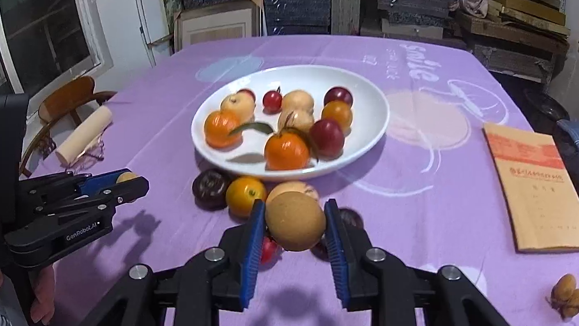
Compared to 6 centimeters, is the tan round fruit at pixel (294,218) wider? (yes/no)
no

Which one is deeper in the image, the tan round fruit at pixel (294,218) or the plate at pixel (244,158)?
Given the plate at pixel (244,158) and the tan round fruit at pixel (294,218), the farther one from the lens is the plate.

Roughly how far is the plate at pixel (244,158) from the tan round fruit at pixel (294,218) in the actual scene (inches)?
The straight-line distance between the plate at pixel (244,158) and the tan round fruit at pixel (294,218) is 7.6 inches.

